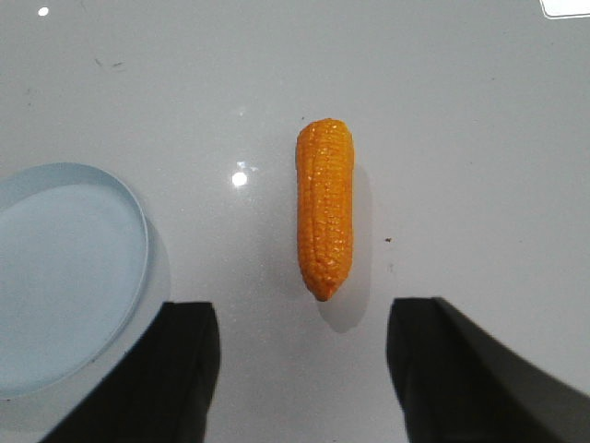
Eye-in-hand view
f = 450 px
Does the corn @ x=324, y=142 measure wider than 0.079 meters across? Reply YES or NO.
NO
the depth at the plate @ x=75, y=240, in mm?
373 millimeters
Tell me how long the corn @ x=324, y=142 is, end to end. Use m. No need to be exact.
0.13 meters
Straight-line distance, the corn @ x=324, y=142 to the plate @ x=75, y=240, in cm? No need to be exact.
22 centimeters
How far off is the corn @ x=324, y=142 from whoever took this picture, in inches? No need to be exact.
13 inches
